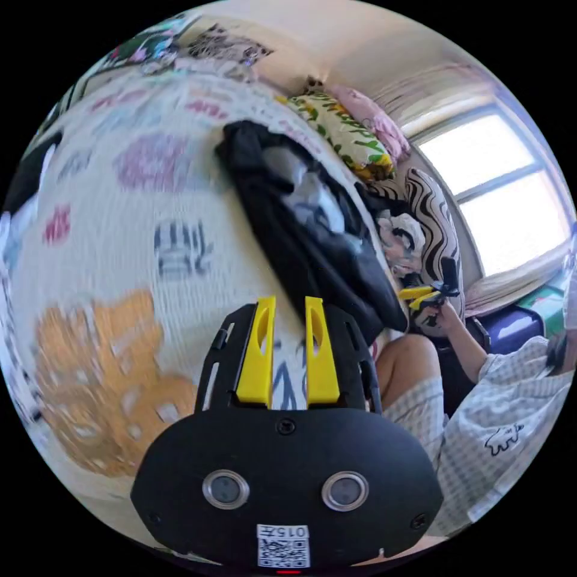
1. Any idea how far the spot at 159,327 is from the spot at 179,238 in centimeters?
9.9
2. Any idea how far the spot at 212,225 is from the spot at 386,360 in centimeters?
44.7
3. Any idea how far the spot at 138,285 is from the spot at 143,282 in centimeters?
0.6
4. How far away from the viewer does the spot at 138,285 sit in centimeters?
12.5
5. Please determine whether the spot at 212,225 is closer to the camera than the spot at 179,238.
no
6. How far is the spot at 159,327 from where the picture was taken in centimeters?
12.9
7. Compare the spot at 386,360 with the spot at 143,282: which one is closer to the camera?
spot at 143,282
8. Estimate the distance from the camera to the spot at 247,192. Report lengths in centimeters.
22.9
